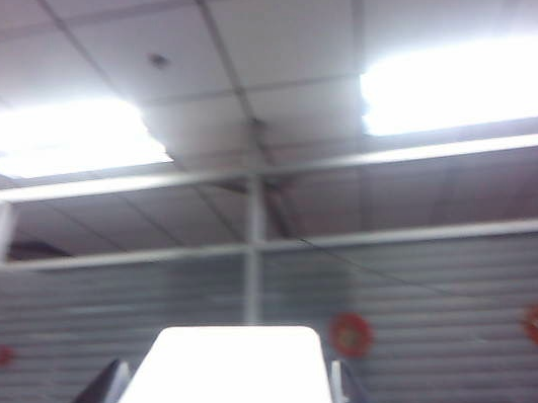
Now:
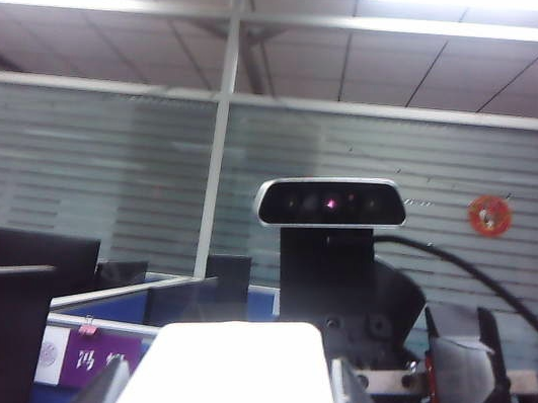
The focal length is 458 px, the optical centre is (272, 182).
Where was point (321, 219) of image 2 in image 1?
moved
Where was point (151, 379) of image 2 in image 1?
on the gripper
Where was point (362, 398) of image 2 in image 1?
on the gripper
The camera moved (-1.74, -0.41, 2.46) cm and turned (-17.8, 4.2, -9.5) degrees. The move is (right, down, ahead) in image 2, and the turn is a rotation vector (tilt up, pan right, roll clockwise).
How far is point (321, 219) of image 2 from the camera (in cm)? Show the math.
Match in image 1: it moved, so can't triangulate
Depth ≈ 20.7 cm
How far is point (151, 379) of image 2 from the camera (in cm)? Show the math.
Match in image 1: it moves with the camera, so can't triangulate
Depth ≈ 9.1 cm
